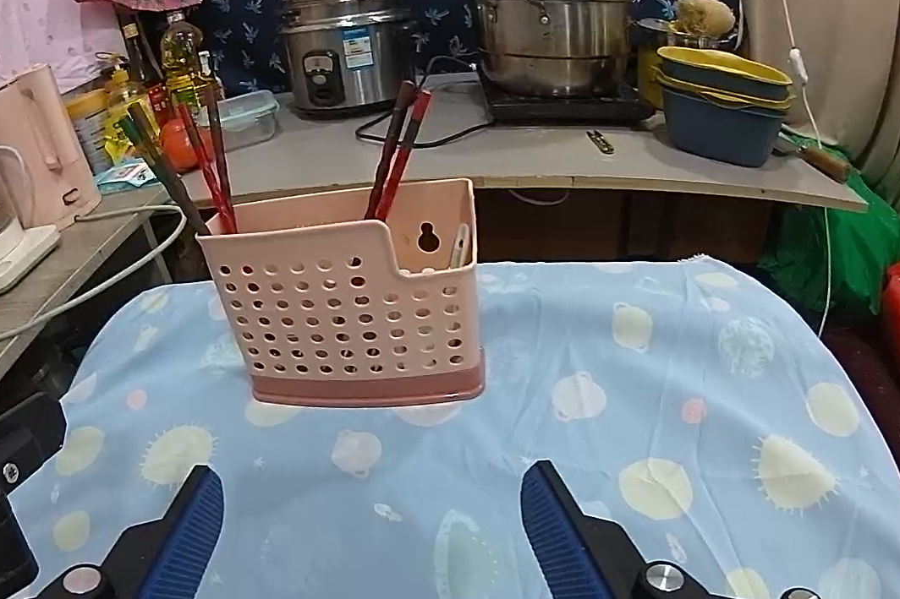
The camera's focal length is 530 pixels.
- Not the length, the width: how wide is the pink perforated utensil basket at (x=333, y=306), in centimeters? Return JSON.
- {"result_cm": 17.7}
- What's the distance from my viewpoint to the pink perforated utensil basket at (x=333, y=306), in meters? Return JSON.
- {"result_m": 0.348}
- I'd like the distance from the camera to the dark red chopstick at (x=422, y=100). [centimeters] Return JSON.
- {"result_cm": 31.1}
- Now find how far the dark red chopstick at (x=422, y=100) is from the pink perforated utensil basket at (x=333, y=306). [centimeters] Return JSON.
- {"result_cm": 14.8}
